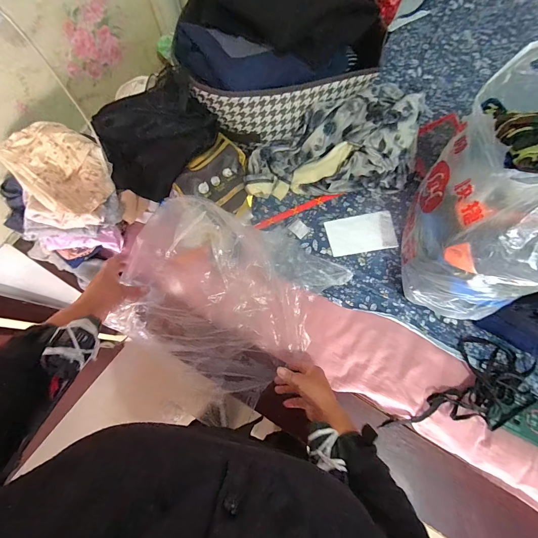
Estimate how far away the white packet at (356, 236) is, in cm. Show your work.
Opposite edges: (327, 239), (394, 227)
True size ~ 14.5 cm
Size in pixels = sqrt((394 - 327)**2 + (239 - 227)**2) = 68 px
Focal length ~ 300 px
Depth = focal length * true size / size in pixels = 300 * 14.5 / 68 = 64.0 cm
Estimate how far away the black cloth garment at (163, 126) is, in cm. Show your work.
Opposite edges: (115, 188), (213, 113)
True size ~ 23.1 cm
Size in pixels = sqrt((213 - 115)**2 + (188 - 113)**2) = 123 px
Depth = focal length * true size / size in pixels = 300 * 23.1 / 123 = 56.3 cm
